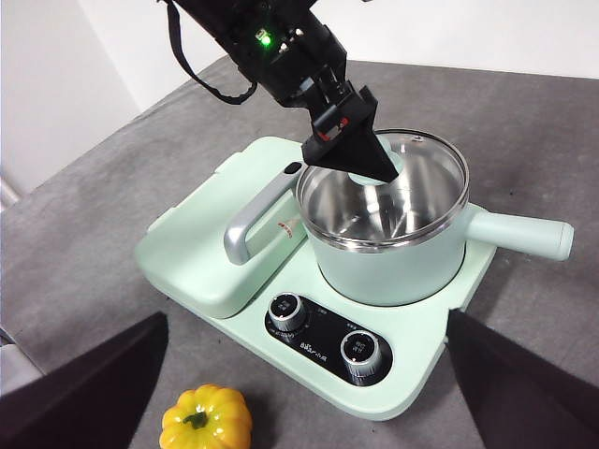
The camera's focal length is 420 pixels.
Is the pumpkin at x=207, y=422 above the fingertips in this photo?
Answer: no
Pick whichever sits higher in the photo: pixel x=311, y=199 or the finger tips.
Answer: pixel x=311, y=199
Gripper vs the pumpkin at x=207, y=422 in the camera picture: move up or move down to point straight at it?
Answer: down
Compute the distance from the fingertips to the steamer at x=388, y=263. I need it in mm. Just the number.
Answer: 240
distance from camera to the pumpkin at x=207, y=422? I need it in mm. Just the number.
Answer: 371
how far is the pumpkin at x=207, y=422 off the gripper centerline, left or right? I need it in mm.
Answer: 88 to the left
